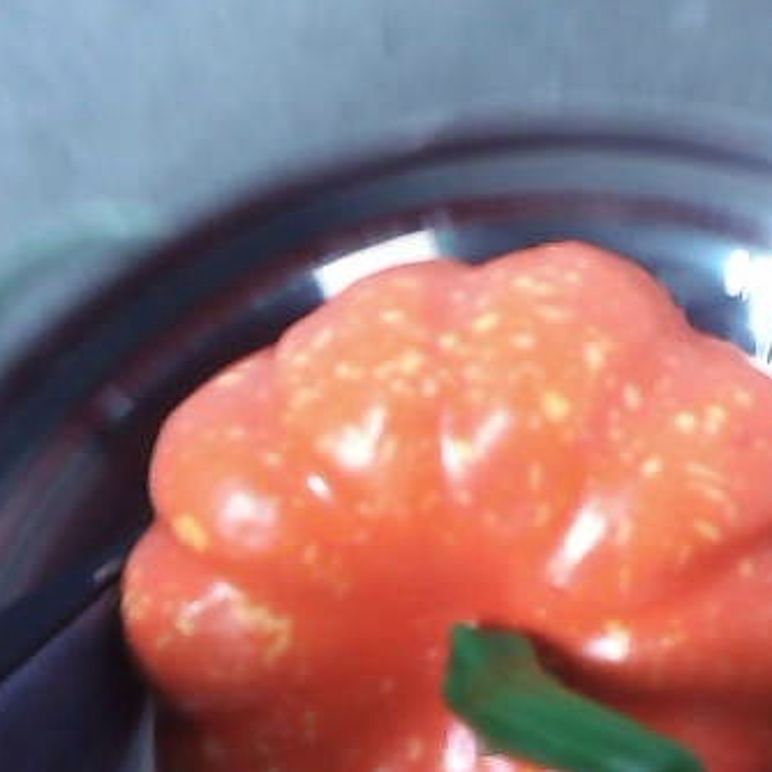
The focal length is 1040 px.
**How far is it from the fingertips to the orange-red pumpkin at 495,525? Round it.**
Approximately 4 centimetres.

